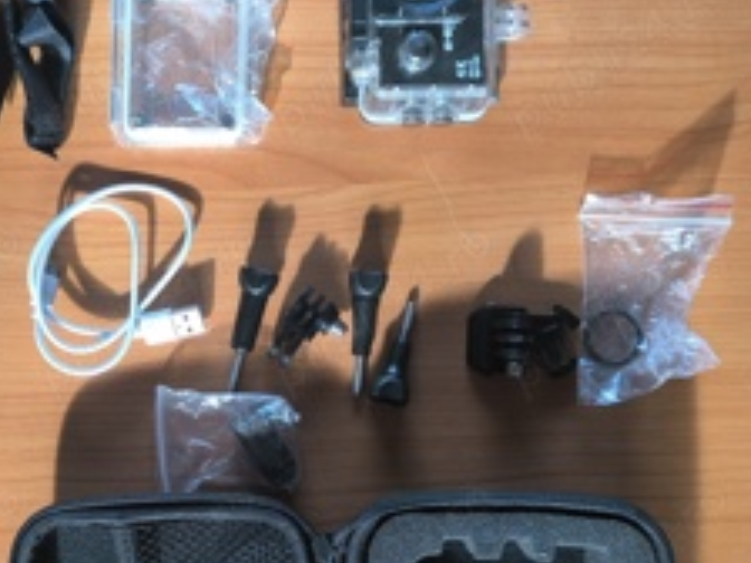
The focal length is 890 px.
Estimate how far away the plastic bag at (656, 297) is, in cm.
34.1
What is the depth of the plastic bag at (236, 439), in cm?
34.6
